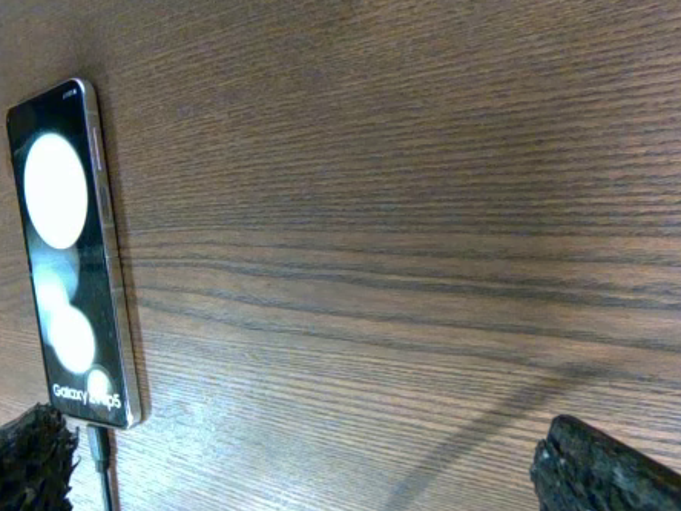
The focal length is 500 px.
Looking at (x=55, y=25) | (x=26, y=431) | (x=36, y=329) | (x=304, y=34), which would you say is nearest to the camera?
(x=26, y=431)

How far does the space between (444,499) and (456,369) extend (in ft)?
0.144

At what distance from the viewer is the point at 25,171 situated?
24.9cm

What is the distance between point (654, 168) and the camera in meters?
0.125

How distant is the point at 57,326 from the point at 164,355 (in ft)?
0.245

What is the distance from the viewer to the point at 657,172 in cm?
12.5

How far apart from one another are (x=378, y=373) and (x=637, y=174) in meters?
0.095

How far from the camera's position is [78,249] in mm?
235

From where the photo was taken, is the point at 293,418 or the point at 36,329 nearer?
the point at 293,418

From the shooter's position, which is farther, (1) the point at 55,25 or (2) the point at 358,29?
(1) the point at 55,25

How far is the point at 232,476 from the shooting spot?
208 millimetres

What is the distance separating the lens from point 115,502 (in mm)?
253

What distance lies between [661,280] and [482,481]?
0.077 metres

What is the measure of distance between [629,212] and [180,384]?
0.182m

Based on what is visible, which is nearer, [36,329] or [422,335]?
[422,335]

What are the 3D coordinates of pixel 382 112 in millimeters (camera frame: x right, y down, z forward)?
(13, -45, 159)

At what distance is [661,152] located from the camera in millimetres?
124

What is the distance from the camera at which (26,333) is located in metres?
0.279

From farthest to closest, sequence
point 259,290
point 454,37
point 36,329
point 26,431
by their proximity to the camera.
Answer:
point 36,329
point 259,290
point 454,37
point 26,431

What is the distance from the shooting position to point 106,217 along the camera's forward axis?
227mm

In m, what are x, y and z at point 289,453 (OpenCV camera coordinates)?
(-0.020, 0.076, 0.191)

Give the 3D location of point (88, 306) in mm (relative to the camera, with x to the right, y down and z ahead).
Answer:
(-123, 25, 235)

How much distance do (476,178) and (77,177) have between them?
0.185 m
